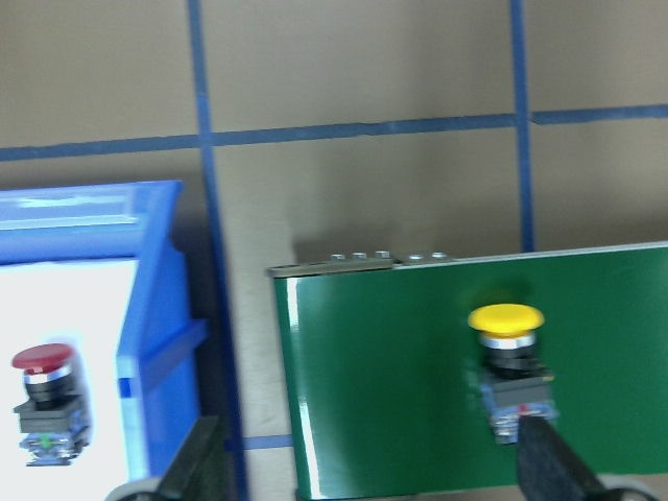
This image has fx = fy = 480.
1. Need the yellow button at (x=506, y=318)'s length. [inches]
Maybe 1.7 in.
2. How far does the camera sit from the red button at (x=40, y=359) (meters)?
The camera is 0.319 m from the red button at (x=40, y=359).
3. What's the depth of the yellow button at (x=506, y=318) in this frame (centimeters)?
29.5 cm.
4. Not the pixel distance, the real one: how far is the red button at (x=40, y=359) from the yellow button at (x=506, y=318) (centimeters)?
I'd say 30.2 cm.
